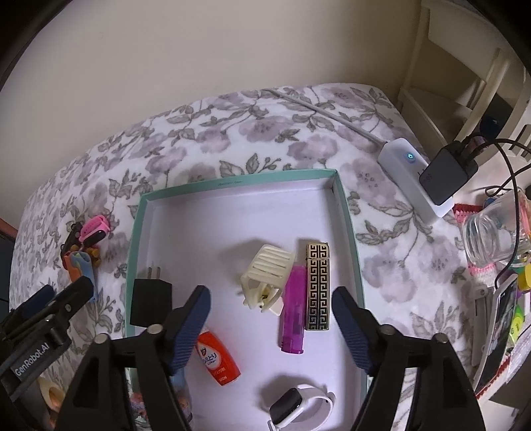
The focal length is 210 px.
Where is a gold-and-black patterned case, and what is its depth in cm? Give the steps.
Position in the image: (318, 252)
Endpoints: (307, 286), (329, 286)
Apparent size = 329 − 307 = 22 px
Physical size ≈ 1.9 cm
Distance from the camera = focal length × physical size ÷ apparent size = 210 × 1.9 ÷ 22 = 18.1 cm
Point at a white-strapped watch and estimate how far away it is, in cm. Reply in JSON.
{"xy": [297, 398], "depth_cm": 12.8}
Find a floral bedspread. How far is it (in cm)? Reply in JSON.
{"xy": [417, 286], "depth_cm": 17.3}
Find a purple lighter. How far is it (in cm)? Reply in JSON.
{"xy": [295, 289], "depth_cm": 17.5}
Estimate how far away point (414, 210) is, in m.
0.204
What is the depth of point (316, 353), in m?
0.162
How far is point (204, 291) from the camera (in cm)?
10.0
